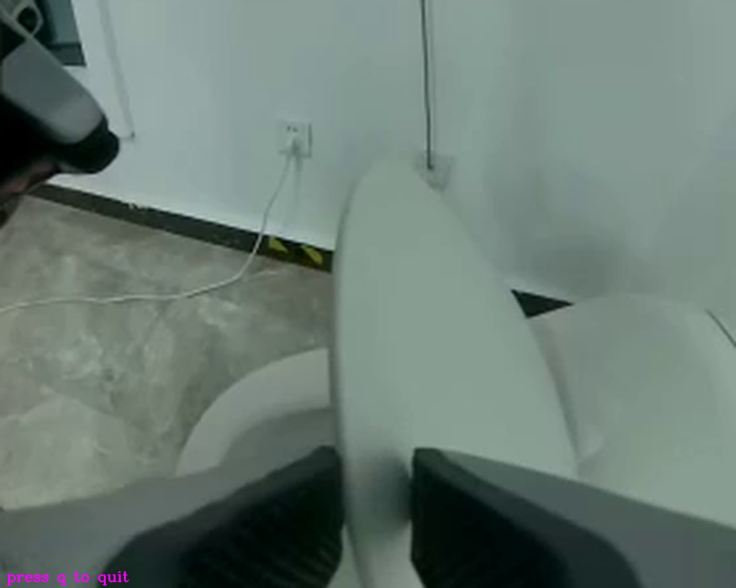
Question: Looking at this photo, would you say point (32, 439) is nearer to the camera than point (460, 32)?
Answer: No

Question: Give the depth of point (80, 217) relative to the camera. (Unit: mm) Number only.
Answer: 1283

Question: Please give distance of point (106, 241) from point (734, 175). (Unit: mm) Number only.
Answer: 1823

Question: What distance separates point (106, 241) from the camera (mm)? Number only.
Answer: 1218

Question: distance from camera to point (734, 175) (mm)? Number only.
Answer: 699

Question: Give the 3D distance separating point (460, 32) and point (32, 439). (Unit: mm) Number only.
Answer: 1329

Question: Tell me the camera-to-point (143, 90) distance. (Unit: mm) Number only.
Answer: 922

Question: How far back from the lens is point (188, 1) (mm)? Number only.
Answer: 725

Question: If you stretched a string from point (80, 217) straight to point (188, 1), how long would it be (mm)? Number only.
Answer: 945

